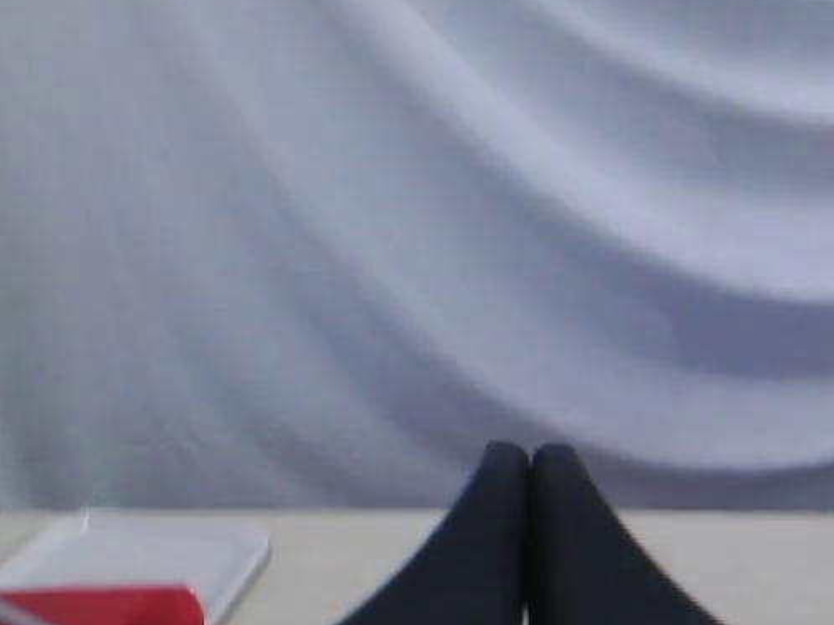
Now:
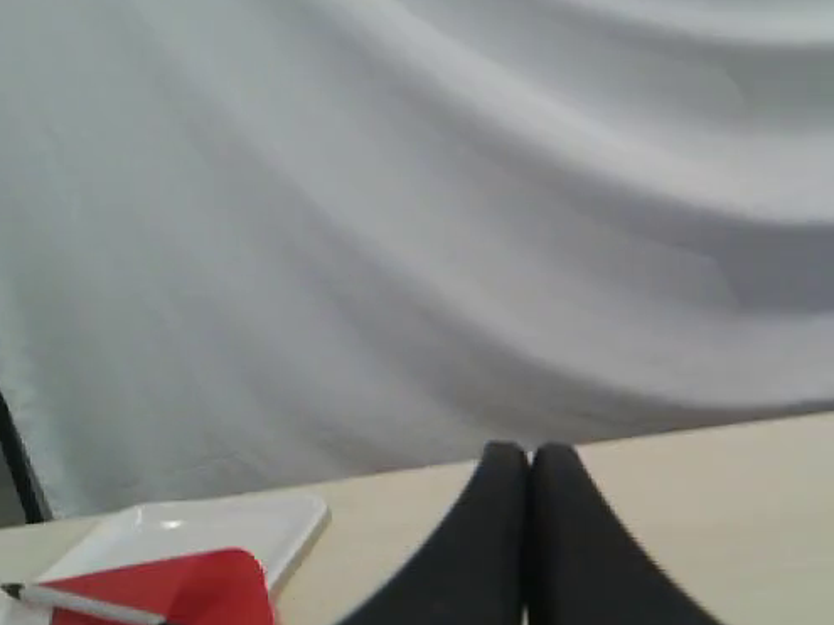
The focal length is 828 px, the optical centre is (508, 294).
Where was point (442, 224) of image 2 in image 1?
[414, 252]
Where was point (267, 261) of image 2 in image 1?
[235, 262]
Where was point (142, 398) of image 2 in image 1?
[88, 376]
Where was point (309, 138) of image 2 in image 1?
[295, 151]
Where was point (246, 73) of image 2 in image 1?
[242, 78]
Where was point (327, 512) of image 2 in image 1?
[268, 550]
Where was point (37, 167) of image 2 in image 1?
[15, 135]
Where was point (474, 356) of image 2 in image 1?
[426, 382]
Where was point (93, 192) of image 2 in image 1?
[69, 169]
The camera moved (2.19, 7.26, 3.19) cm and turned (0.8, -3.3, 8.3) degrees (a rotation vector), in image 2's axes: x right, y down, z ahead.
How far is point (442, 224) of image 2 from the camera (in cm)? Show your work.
Match in image 1: (414, 252)
Lens distortion: small
Without the rotation = (414, 252) rotated by (-0.8, 3.3, -8.3) degrees = (458, 274)
Parallax in y = 274 - 224 = 50 px
Pixels from centre = 274 - 294 = -20 px
Depth = (focal length · move down - pixels from centre · move ahead) / parallax = (828 · 7.26 - (-20) · 3.19) / 50 = (6011.28 - (-63.8)) / 50 = 6075.08 / 50 = 121.5 cm
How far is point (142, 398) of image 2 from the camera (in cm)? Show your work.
Match in image 1: (88, 376)
Lens distortion: small
Without the rotation = (88, 376) rotated by (-0.8, 3.3, -8.3) degrees = (162, 440)
Parallax in y = 440 - 398 = 42 px
Pixels from centre = 440 - 294 = 146 px
Depth = (focal length · move down - pixels from centre · move ahead) / parallax = (828 · 7.26 - 146 · 3.19) / 42 = (6011.28 - 465.74) / 42 = 5545.54 / 42 = 132.0 cm
